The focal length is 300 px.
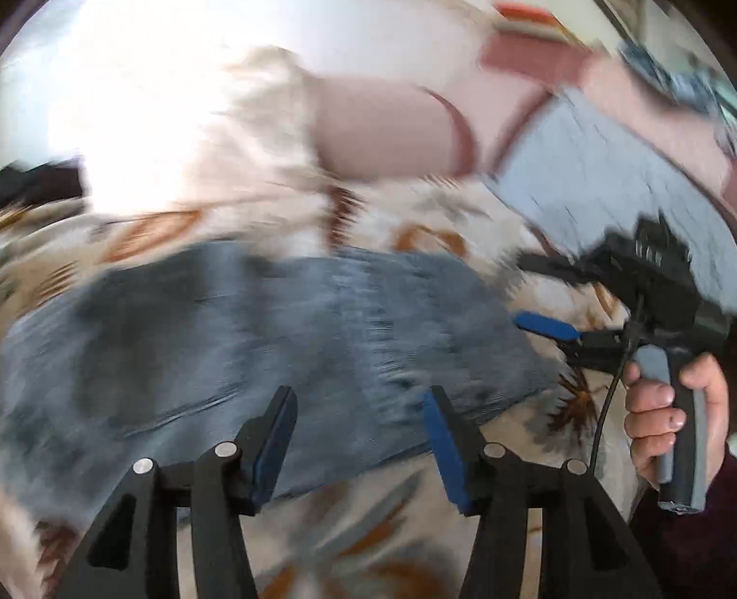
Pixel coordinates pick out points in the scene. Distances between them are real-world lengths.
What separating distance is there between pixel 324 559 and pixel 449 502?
0.08 meters

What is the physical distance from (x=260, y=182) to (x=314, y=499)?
1.313 ft

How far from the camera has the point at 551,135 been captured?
48.9 cm

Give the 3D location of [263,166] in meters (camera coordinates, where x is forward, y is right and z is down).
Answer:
(0.370, -0.147, -0.191)

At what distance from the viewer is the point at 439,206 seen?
1.532 ft

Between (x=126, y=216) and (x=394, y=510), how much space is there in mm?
471

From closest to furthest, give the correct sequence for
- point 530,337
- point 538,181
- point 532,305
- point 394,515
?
1. point 394,515
2. point 530,337
3. point 532,305
4. point 538,181

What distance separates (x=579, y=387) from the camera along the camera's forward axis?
0.725 feet

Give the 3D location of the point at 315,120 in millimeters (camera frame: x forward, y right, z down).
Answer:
(451, -92, -321)

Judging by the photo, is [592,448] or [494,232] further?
[494,232]

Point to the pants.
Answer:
(248,351)

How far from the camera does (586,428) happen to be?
0.615ft

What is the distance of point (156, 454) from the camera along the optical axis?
11.3 cm

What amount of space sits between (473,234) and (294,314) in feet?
1.03

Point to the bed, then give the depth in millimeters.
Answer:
(363,552), 113 millimeters

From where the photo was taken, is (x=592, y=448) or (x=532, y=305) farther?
(x=532, y=305)

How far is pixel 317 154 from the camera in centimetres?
48.3

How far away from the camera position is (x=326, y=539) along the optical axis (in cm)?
11.6

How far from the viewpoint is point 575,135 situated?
1.453 ft
